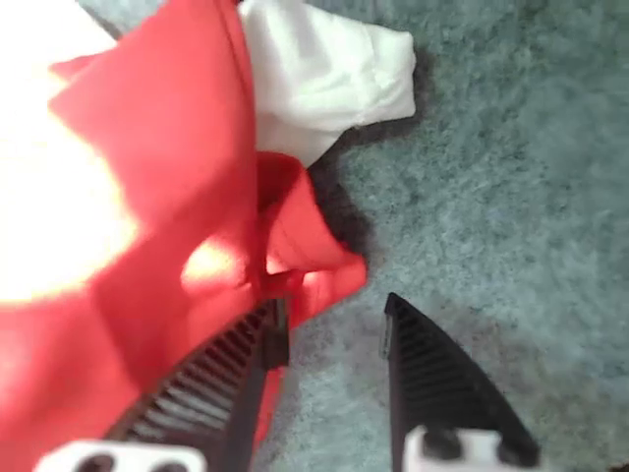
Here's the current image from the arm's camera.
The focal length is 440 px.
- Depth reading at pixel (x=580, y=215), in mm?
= 134
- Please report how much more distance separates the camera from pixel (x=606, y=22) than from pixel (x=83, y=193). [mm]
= 24
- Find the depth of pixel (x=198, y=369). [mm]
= 99
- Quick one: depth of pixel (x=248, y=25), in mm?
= 98
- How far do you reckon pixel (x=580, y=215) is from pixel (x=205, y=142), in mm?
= 111
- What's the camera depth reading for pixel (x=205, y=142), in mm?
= 95
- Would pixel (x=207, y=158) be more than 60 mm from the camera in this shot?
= yep
